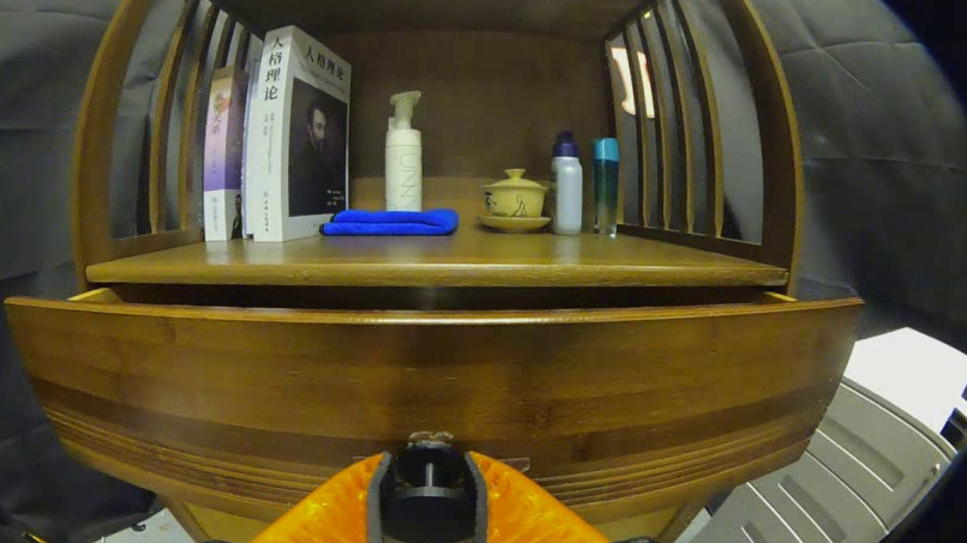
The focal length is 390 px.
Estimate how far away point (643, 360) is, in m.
0.141
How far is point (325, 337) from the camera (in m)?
0.144
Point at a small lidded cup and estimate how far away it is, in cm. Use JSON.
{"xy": [514, 193], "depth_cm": 41.9}
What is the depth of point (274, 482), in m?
0.166
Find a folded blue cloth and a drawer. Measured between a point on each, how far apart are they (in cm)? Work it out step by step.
Folded blue cloth: at (391, 223), depth: about 40.4 cm
Drawer: at (428, 382), depth: about 14.7 cm
Gap in the image plane: about 13.1 cm
Depth gap = 40.4 - 14.7 = 25.7 cm
Total distance = sqrt(gap in the image plane^2 + depth gap^2) = sqrt(13.1^2 + 25.7^2) = 28.8 cm
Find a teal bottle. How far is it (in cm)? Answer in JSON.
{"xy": [606, 183], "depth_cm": 44.1}
